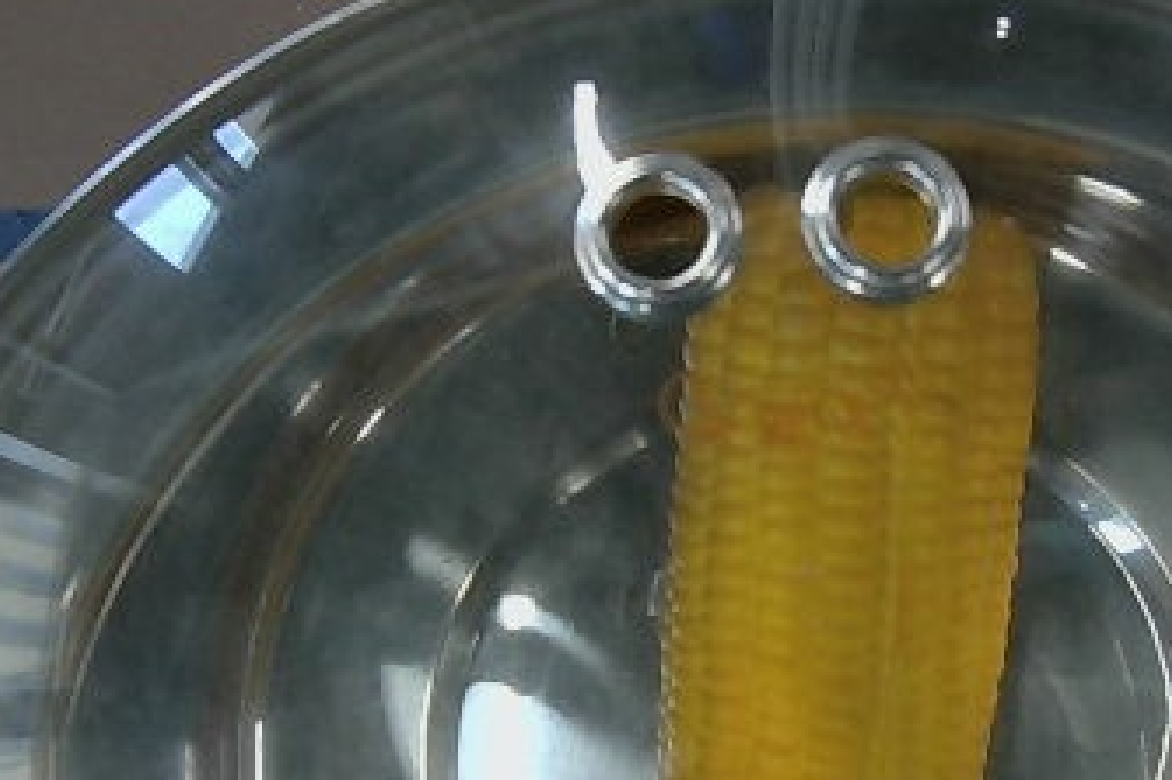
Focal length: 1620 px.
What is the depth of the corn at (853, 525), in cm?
23.1
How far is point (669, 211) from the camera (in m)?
0.207
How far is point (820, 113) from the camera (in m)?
0.197
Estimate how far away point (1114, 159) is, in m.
0.197
